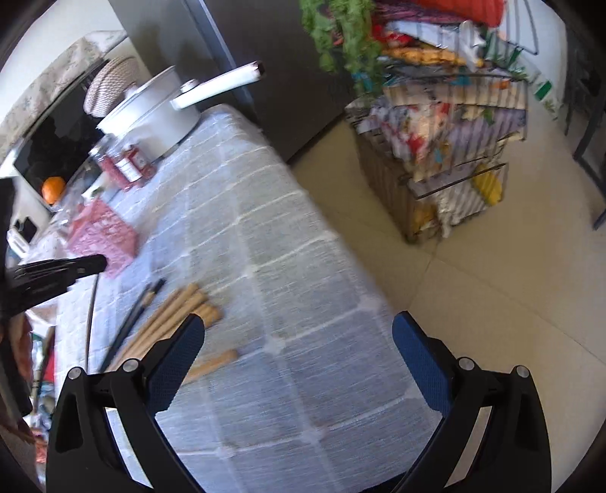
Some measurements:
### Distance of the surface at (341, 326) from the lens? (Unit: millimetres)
155 millimetres

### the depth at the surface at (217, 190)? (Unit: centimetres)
29.8 centimetres

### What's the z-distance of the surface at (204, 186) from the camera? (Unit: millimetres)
315 millimetres

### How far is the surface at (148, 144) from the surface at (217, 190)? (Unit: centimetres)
28.6 centimetres

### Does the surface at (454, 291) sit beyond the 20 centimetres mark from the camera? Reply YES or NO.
YES

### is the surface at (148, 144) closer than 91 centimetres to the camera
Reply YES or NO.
YES

